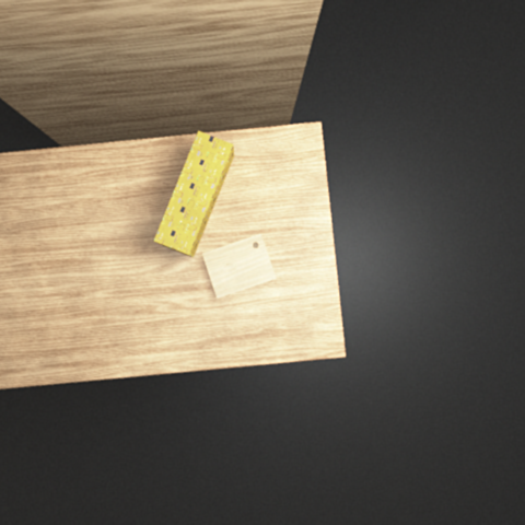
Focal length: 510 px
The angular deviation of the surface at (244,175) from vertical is 90°.
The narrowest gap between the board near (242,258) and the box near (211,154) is 15 millimeters.
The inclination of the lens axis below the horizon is 86°.
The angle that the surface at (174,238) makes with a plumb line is 90°.
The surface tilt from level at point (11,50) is 90°.
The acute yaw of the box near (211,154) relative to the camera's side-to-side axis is 68°.
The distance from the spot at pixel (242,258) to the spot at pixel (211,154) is 226 millimeters.
